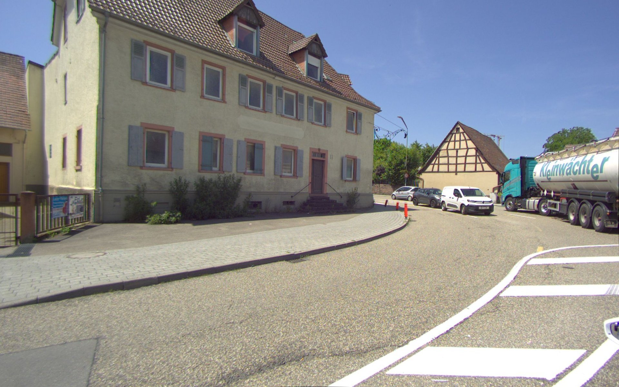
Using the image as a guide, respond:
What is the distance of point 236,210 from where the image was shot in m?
14.3

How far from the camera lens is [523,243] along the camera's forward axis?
9.55m

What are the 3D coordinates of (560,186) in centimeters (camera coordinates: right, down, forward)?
(1310, -45, 1675)

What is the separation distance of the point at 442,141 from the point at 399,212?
22.5 m

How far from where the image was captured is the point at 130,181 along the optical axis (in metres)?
12.2

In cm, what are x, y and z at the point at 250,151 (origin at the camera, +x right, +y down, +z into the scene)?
(-314, -222, 1638)

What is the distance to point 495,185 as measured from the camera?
3363cm

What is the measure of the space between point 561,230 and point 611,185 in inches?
98.0

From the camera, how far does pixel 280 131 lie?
17.4m

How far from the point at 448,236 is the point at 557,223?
800 cm

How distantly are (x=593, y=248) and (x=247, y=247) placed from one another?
9394 millimetres

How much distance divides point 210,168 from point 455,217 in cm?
1299

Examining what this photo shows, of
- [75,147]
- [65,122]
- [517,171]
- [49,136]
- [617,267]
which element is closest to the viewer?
[617,267]

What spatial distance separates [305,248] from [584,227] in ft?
42.1

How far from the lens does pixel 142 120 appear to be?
40.7 ft

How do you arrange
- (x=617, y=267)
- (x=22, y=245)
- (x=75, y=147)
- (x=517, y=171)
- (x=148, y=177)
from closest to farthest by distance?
1. (x=617, y=267)
2. (x=22, y=245)
3. (x=148, y=177)
4. (x=75, y=147)
5. (x=517, y=171)

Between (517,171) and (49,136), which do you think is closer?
(49,136)

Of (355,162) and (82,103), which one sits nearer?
(82,103)

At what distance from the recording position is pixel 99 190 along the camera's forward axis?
11325 millimetres

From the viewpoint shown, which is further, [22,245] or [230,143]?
[230,143]

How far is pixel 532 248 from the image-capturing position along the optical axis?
28.6 ft

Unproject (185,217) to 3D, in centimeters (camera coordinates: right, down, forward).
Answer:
(-514, 86, 1293)

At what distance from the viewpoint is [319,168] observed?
783 inches
